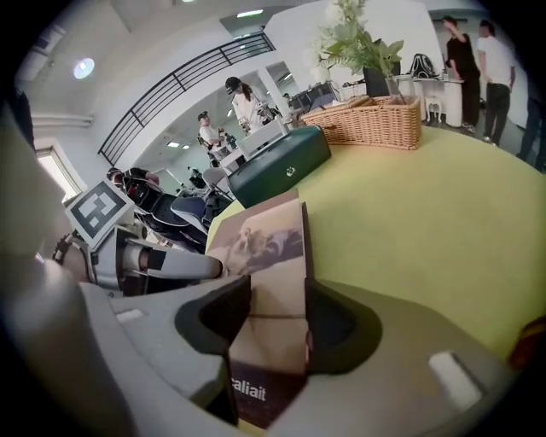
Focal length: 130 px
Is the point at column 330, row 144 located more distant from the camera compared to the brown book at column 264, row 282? Yes
